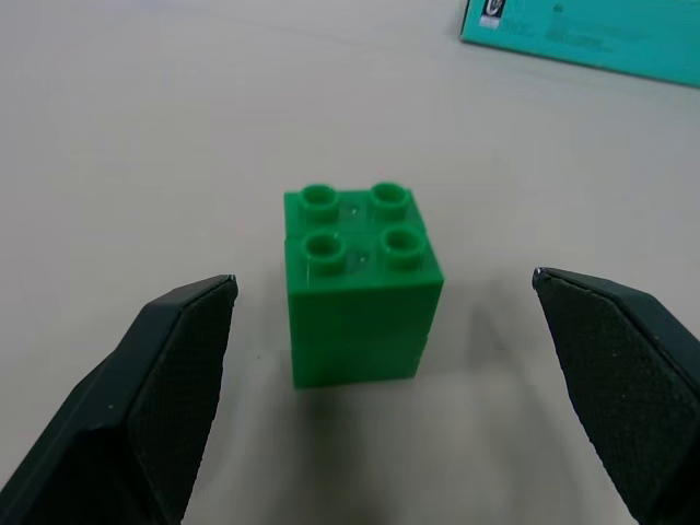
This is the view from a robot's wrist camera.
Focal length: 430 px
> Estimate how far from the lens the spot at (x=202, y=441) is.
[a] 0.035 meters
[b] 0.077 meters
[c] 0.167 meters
b
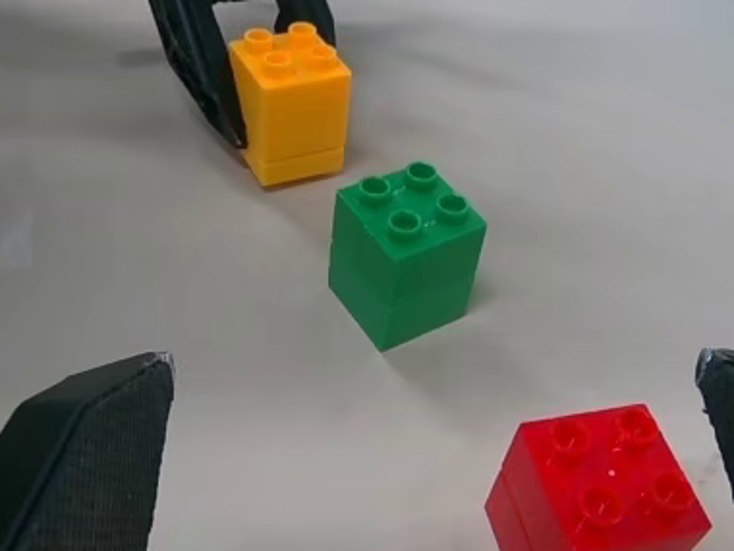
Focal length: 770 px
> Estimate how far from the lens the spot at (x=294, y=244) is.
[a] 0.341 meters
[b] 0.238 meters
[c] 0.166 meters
b
